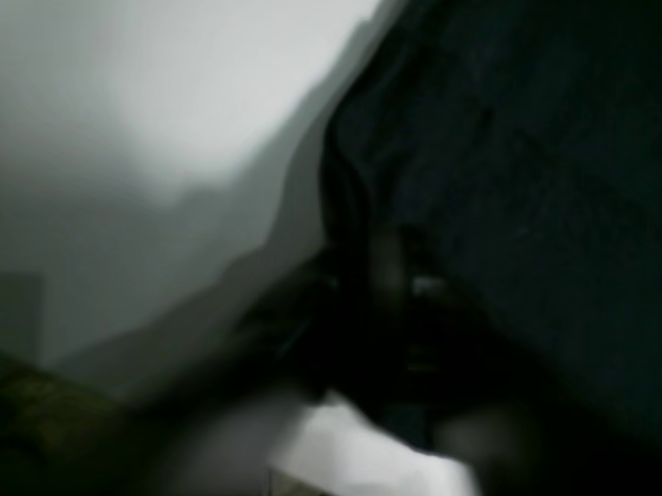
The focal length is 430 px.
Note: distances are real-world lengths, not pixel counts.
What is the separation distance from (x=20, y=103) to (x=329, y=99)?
8.2cm

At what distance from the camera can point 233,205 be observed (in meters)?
0.127

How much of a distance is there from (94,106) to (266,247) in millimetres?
60

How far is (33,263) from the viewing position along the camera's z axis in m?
0.119

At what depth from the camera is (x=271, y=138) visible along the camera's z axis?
129 millimetres

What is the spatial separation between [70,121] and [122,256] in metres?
0.039

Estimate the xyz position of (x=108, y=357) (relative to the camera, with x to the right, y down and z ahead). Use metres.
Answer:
(-0.060, 0.030, 0.121)

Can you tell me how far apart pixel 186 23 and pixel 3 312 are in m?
0.092

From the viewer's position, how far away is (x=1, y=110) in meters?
0.118

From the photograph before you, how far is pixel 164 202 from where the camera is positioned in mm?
125

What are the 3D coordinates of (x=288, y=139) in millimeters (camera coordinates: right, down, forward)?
(-12, -32, 129)

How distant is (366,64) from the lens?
0.426ft

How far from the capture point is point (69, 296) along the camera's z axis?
120 millimetres

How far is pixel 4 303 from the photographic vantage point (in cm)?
11.7
